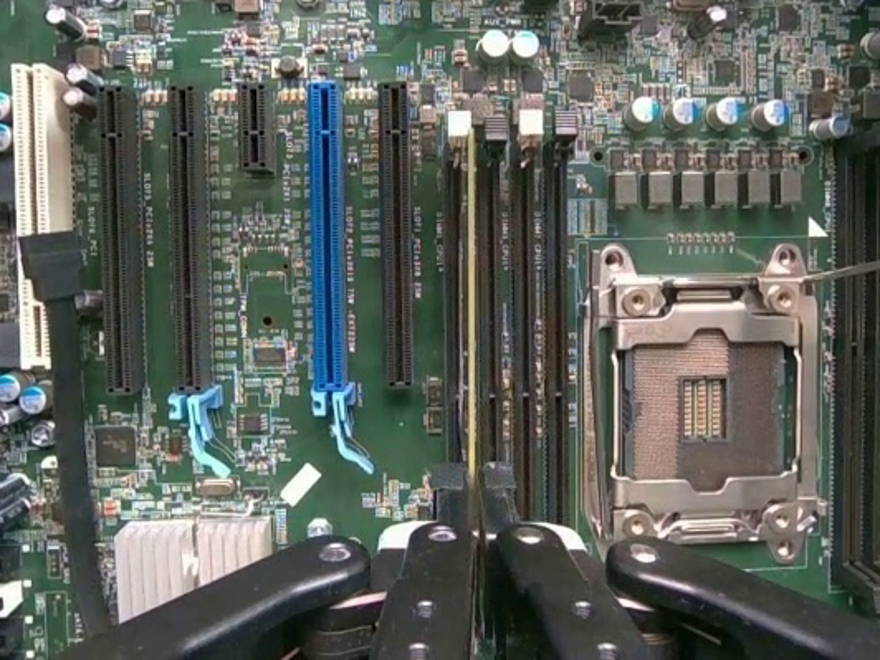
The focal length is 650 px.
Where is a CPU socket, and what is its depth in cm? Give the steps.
Location: (703, 363)
Endpoints: (701, 275), (701, 543)
Apparent size = 543 - 275 = 268 px
Real size ~ 8.4 cm
Distance = focal length * real size / apparent size = 650 * 8.4 / 268 = 20.4 cm
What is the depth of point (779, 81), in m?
0.204
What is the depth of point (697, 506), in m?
0.202
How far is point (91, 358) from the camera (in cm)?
19.6
